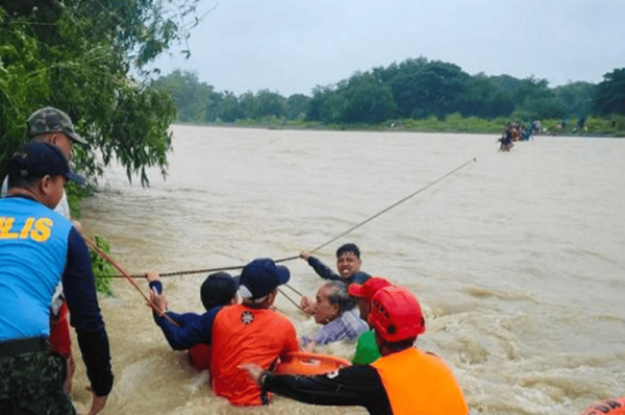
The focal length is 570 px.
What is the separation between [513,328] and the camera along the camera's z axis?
7.19 metres

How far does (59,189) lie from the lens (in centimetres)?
255

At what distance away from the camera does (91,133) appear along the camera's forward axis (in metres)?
11.1

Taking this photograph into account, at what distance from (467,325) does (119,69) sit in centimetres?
782

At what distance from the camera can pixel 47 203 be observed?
2506mm

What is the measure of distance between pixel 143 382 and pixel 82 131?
21.6 ft

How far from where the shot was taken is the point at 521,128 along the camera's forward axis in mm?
49094

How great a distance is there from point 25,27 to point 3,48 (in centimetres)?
242

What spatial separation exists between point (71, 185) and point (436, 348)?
524 cm

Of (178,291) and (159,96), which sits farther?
(159,96)

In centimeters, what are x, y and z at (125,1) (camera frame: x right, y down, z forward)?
(-372, -409, 1140)

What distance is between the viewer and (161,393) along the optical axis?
15.4 ft

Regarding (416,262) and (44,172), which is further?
(416,262)

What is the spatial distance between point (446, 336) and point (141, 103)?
754 cm

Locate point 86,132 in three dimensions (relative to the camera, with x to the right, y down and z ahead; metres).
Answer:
(-4.15, -1.37, 10.55)

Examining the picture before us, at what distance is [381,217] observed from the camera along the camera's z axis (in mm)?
15352

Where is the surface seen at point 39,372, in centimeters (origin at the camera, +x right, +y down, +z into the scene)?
(-105, 63, 219)

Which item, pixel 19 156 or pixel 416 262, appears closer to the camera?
pixel 19 156

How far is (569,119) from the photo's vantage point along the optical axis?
68.2 metres

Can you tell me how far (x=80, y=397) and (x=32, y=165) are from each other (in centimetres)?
264

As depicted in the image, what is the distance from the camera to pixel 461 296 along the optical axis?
8.56 m

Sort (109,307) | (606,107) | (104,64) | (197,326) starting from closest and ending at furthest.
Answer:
(197,326)
(109,307)
(104,64)
(606,107)

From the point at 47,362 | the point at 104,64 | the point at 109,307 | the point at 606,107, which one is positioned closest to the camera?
the point at 47,362
